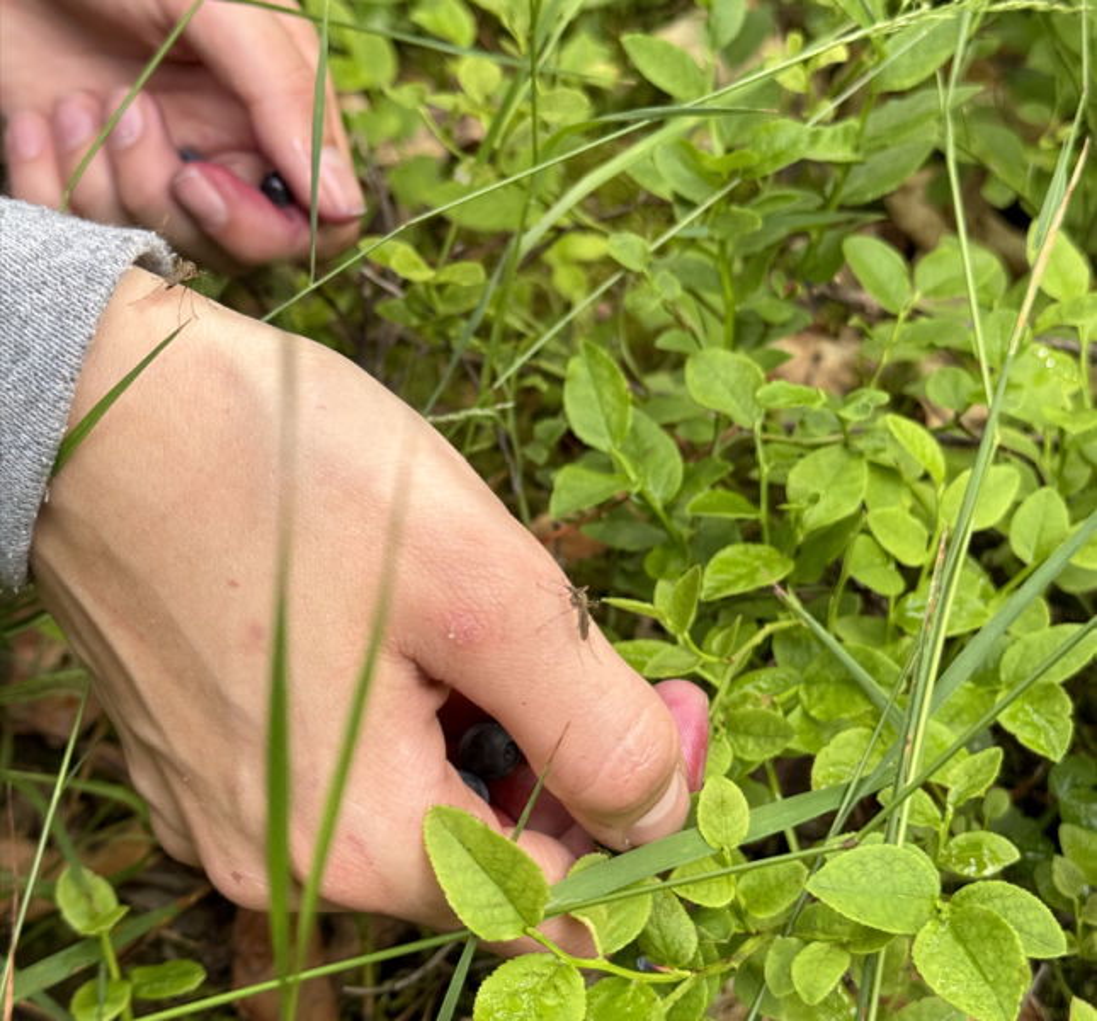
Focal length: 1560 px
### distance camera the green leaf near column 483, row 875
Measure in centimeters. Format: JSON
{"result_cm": 21.0}

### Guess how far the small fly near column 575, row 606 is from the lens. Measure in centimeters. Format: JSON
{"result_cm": 23.4}

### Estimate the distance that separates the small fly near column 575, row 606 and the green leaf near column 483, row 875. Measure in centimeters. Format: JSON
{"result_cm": 4.4}

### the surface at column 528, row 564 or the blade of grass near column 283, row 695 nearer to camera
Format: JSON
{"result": "blade of grass near column 283, row 695"}

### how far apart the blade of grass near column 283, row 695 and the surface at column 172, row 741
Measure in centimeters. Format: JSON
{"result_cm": 8.8}

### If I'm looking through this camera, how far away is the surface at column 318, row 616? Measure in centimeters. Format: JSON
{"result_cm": 23.2}

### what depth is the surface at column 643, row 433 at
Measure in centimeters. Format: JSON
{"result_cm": 28.0}

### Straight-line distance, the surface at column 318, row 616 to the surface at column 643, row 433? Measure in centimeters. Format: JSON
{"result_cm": 7.6}

